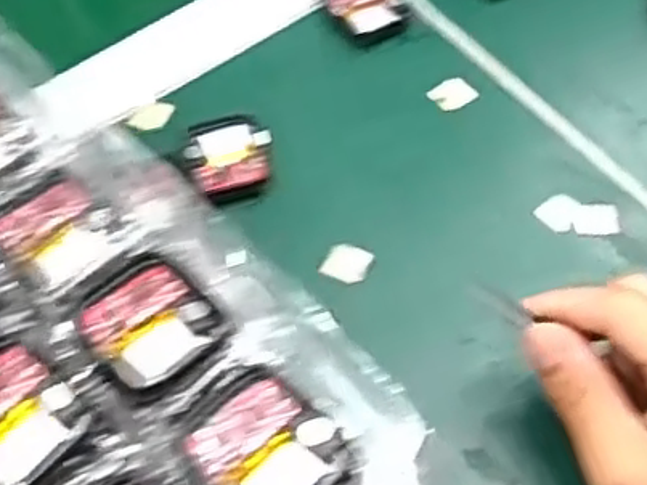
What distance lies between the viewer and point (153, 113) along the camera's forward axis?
0.461 m

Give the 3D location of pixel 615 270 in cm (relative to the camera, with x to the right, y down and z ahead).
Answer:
(13.0, 1.3, 41.0)

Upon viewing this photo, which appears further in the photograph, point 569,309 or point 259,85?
point 259,85

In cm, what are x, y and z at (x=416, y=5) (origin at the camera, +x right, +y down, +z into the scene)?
(4.9, -12.5, 49.1)

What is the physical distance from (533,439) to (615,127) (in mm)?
172

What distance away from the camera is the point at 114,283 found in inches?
11.59

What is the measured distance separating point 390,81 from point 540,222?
10.9 centimetres

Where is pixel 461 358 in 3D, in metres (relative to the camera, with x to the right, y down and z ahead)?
(0.058, 0.049, 0.390)

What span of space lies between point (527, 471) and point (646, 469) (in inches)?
2.36

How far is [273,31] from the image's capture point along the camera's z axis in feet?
1.592

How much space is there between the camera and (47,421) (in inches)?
10.42

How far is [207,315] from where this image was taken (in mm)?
286

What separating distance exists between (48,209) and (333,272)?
0.453 feet

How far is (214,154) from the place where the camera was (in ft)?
1.447

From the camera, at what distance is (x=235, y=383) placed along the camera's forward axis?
0.272m

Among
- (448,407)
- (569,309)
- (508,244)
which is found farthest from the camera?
(508,244)

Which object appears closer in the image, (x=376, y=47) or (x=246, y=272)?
(x=246, y=272)

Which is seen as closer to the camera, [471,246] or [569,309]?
[569,309]

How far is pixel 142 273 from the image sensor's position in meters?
0.296

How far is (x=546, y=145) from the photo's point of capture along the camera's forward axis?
0.446 meters

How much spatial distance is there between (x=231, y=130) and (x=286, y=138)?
0.087 feet

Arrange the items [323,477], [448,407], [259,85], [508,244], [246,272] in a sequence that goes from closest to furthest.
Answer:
[323,477]
[246,272]
[448,407]
[508,244]
[259,85]
